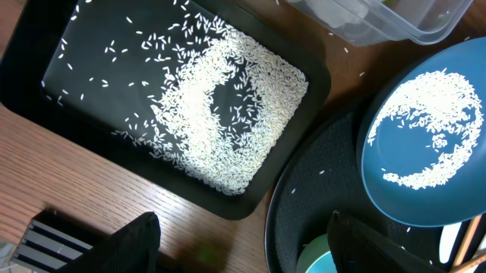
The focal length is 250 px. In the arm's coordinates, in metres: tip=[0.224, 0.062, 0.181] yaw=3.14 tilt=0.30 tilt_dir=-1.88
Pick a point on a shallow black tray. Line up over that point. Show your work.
Shallow black tray: pixel (68, 45)
Going straight down, the gripper lands at: (229, 137)
Gap right in the image ~ -0.167 m
Gap up in the image ~ 0.098 m
Image right, in the arm's axes = (cos(yaw), sin(yaw)) = (cos(3.14), sin(3.14)) = (-1.000, 0.002)
Image up, in the arm's axes = (-sin(yaw), cos(yaw)) = (-0.002, -1.000)
Move = gap right * image right + gap up * image up = -0.167 * (-1.000, 0.002) + 0.098 * (-0.002, -1.000) = (0.167, -0.098) m
Target = tip + move = (0.224, 0.062) + (0.167, -0.098) = (0.391, -0.036) m
Length of the move = sqrt(0.167**2 + (-0.098)**2) = 0.194 m
Already lined up (within 0.02 m)? 0.194 >= 0.02, so no
